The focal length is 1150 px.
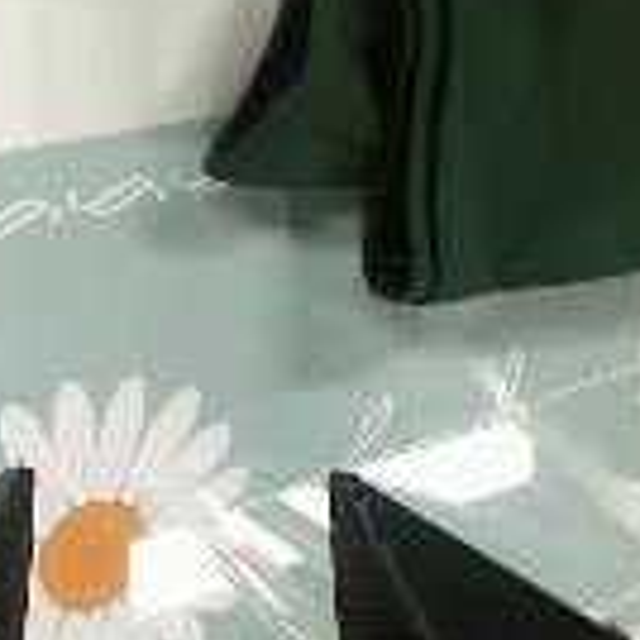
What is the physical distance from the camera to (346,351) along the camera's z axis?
1.287ft

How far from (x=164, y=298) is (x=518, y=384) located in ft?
0.535

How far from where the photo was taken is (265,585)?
0.396m

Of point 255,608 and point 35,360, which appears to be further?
point 255,608

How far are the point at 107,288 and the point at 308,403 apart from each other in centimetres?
8.9

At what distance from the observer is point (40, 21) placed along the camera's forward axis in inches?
11.81

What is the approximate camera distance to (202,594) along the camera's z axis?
381 mm

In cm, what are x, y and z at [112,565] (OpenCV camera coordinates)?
(-6.5, 7.8, 35.6)

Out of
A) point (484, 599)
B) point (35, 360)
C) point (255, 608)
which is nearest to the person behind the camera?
point (484, 599)

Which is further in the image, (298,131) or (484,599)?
(298,131)

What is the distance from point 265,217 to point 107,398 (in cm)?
7.5

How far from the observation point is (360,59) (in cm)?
35.0

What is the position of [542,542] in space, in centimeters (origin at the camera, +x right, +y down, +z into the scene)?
(9.0, 9.1, 48.1)

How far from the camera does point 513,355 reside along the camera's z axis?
1.452 ft

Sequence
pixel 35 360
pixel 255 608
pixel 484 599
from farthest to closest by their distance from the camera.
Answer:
1. pixel 255 608
2. pixel 35 360
3. pixel 484 599

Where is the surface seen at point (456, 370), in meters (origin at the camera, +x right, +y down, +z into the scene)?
(0.049, 0.018, 0.426)

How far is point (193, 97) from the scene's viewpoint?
13.13 inches

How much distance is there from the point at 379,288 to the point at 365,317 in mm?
12

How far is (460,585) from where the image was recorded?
0.295ft

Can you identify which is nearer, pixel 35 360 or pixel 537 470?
pixel 35 360

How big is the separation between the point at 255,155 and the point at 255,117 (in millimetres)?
12

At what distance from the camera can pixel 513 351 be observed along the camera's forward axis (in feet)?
1.450

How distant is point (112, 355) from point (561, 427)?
0.682 feet
